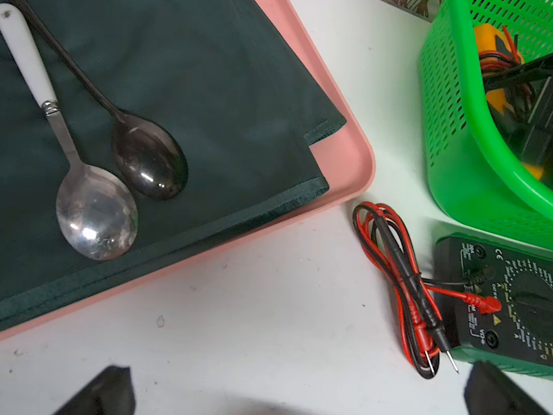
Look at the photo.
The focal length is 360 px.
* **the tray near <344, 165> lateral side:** right
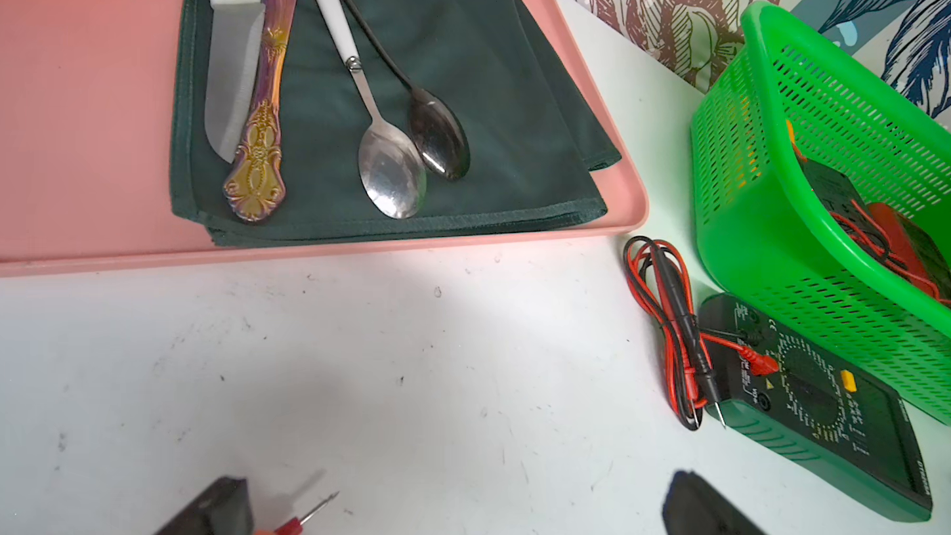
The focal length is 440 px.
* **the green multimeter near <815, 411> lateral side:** right
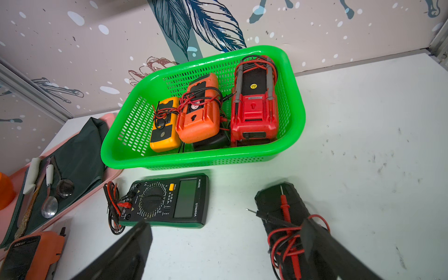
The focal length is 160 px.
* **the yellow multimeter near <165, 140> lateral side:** left
